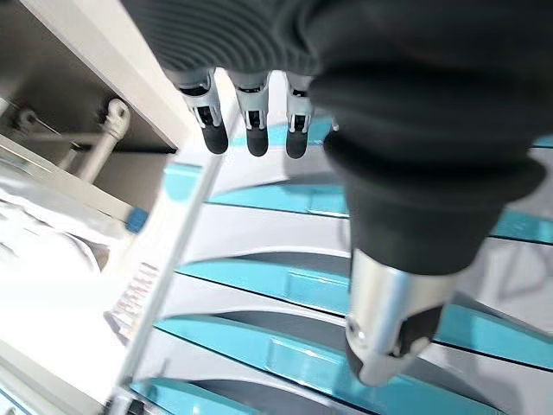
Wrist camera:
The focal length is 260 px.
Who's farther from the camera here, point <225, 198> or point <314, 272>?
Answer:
Point <225, 198>.
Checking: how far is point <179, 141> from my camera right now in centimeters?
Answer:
128.0 cm.
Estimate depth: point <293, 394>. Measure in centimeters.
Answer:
23.9 cm.
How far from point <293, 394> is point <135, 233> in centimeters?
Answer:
116.0 cm.
